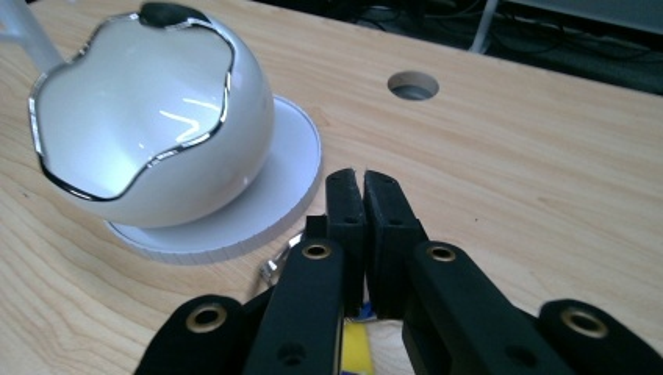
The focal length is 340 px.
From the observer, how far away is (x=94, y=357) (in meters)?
0.186

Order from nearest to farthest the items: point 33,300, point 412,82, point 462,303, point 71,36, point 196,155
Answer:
point 462,303, point 196,155, point 33,300, point 412,82, point 71,36

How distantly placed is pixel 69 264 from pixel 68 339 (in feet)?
0.169

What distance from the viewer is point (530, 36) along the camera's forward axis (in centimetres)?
160.2

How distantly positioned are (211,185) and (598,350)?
0.165 m

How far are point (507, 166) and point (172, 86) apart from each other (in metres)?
0.258

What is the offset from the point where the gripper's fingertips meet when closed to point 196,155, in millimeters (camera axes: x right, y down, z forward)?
(-72, -22, 48)

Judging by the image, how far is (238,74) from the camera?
0.173 m

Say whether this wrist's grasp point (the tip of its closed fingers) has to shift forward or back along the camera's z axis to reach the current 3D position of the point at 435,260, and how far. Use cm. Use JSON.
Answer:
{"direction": "back", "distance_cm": 4.2}

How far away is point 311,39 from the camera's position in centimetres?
39.1

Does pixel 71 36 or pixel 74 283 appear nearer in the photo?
pixel 74 283

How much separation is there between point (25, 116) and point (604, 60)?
194.2cm

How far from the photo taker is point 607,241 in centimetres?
22.0

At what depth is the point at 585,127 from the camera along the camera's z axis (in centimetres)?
28.8

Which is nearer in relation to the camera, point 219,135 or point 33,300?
point 219,135

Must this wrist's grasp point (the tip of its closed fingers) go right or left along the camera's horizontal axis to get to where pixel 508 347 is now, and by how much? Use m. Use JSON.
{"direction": "right", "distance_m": 0.017}

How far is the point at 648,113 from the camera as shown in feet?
0.973

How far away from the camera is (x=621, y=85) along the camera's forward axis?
1367 millimetres

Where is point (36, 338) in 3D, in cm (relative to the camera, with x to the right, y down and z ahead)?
(-16.8, 8.6, 19.3)

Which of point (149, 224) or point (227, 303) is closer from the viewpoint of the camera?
point (227, 303)

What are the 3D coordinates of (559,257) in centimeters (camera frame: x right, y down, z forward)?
(14.5, 4.4, 21.5)

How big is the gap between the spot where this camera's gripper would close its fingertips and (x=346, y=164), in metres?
0.158

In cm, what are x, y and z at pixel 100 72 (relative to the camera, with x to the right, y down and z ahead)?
(-15.0, -7.5, 22.1)

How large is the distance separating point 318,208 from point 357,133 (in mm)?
84

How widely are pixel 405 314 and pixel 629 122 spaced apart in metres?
0.329

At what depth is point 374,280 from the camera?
0.270 feet

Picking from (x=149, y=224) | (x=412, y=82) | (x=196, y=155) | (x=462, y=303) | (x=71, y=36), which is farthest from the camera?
(x=71, y=36)
